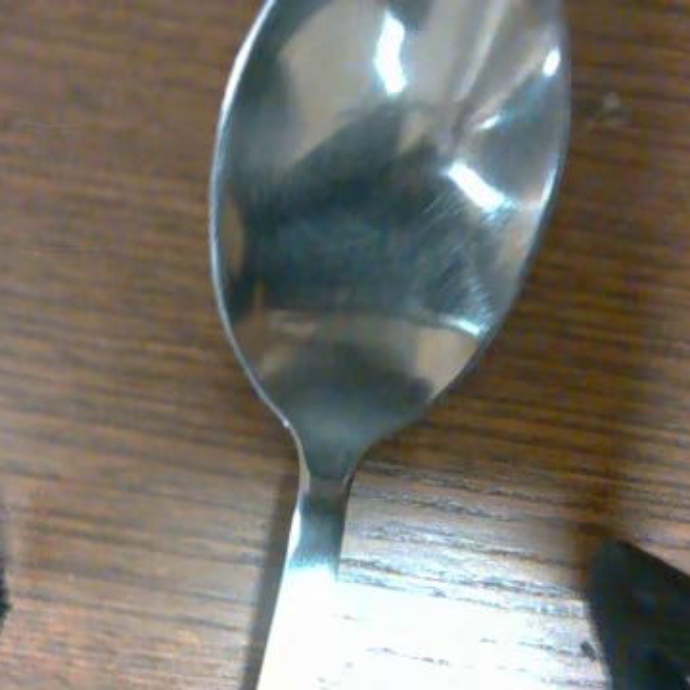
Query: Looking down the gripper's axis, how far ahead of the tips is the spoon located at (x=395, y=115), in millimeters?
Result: 10 millimeters from the fingertips.
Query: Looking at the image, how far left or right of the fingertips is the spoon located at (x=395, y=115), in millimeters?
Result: My estimate is 13 millimeters to the right.
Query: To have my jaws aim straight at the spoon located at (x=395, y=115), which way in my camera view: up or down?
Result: Needs to go up.
